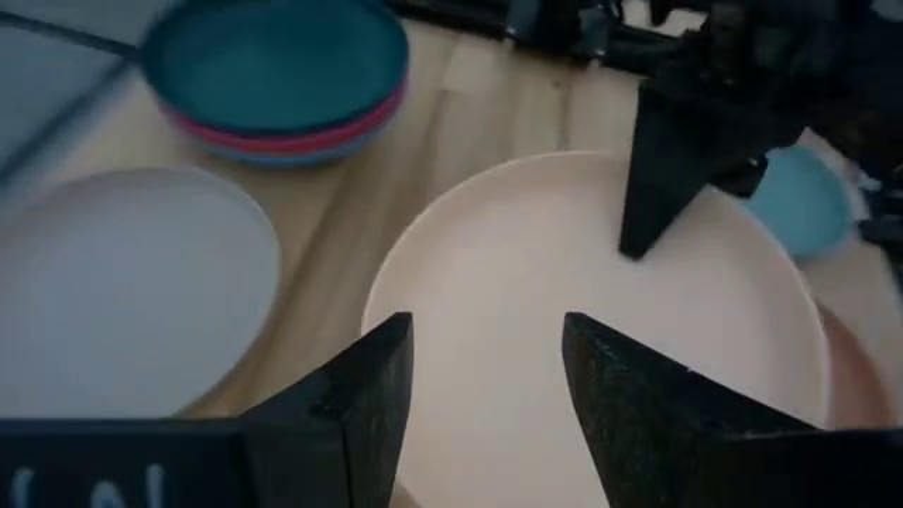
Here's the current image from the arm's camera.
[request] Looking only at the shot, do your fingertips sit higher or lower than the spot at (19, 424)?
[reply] higher
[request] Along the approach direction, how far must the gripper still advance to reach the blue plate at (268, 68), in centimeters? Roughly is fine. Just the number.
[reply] 29
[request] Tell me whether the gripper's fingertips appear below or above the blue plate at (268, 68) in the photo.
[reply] below
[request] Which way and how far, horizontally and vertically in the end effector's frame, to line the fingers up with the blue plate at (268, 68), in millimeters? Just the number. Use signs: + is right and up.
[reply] -156, 74
